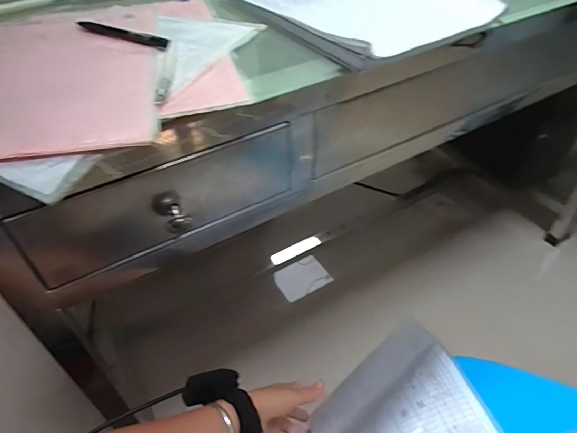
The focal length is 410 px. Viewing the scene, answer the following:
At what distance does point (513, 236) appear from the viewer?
4.141 ft

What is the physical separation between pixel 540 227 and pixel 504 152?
0.261 m

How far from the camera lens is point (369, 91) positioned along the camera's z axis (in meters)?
0.433

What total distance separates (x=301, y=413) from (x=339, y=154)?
39.4 cm

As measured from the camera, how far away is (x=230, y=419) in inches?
18.22

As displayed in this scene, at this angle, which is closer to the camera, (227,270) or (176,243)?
(176,243)

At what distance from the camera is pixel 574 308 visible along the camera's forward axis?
1222 mm

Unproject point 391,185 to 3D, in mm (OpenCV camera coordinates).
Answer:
(383, -114, 1528)

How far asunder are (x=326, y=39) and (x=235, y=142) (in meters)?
0.136

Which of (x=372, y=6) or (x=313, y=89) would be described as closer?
(x=313, y=89)

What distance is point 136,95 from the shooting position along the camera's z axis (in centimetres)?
34.6

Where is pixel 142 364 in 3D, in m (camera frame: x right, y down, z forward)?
(-0.329, 0.335, 0.932)

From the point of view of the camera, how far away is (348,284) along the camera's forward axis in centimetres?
121.2

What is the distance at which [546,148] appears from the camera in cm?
113.8

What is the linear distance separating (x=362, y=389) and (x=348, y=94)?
1.280 ft

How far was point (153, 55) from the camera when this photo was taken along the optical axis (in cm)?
40.0

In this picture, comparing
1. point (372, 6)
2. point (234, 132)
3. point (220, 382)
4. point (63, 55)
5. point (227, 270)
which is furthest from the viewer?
point (227, 270)

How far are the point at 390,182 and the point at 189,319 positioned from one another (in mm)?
875

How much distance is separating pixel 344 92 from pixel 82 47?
0.274 metres

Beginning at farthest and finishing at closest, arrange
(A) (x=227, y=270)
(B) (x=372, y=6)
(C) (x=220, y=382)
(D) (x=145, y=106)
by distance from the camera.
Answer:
1. (A) (x=227, y=270)
2. (B) (x=372, y=6)
3. (C) (x=220, y=382)
4. (D) (x=145, y=106)

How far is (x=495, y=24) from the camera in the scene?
1.510 feet

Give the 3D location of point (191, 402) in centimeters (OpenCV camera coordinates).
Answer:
(-11.4, 21.9, 48.7)
